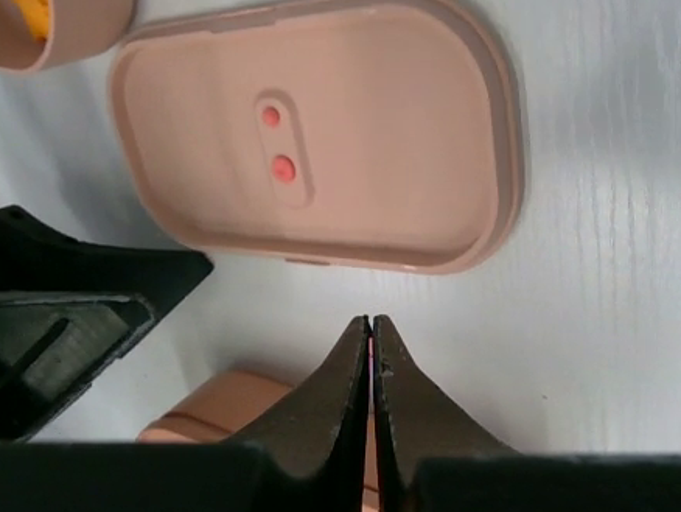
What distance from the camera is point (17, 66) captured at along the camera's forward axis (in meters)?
0.250

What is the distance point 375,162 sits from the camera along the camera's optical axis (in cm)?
22.3

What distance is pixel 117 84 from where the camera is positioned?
27.3cm

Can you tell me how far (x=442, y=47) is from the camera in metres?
0.189

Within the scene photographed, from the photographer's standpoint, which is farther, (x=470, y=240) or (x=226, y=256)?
(x=226, y=256)

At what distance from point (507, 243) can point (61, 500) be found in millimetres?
192

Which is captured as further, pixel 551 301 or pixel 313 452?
pixel 551 301

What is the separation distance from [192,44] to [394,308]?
134mm

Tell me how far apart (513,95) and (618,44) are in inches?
1.32

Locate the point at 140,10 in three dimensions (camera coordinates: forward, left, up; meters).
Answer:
(0.254, 0.082, 0.102)

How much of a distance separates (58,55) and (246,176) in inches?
3.32

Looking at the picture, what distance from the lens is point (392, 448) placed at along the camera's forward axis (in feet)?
0.240

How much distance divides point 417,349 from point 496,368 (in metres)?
0.035

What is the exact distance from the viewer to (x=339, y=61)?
0.212 m

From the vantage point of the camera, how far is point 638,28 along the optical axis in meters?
0.158

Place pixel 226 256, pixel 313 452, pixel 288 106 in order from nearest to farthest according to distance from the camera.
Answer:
pixel 313 452
pixel 288 106
pixel 226 256

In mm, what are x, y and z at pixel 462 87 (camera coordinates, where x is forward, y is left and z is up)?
(192, -39, 54)

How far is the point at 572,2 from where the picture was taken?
16.4 cm

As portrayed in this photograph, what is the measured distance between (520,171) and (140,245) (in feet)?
0.701

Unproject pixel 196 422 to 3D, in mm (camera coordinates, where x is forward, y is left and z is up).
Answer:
(289, 66, -77)

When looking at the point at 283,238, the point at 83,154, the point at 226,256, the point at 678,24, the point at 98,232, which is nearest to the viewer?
the point at 678,24

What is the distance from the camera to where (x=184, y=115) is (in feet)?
0.874
